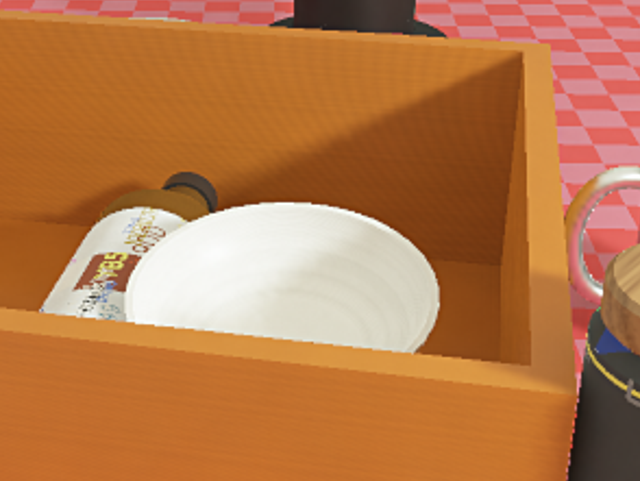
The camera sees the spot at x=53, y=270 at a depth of 66.4 cm.
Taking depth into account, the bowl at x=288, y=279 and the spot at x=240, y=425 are 15.0 cm apart.
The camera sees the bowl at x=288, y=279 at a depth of 54.3 cm.
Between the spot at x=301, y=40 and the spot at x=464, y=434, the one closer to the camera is the spot at x=464, y=434.
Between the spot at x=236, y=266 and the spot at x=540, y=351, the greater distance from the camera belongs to the spot at x=236, y=266.
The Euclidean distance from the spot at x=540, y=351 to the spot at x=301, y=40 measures 28.8 cm.
